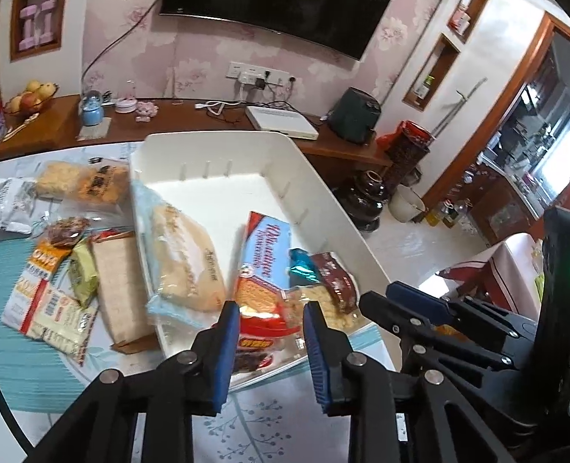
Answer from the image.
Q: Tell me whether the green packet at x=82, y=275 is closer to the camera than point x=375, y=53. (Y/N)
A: Y
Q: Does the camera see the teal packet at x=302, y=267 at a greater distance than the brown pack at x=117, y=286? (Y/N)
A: Y
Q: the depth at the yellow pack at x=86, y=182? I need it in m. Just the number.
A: 0.274
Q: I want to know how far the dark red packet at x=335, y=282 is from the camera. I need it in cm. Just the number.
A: 29.1
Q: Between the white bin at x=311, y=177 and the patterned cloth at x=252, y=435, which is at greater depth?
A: white bin
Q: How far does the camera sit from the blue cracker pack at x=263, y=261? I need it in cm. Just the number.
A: 29.0
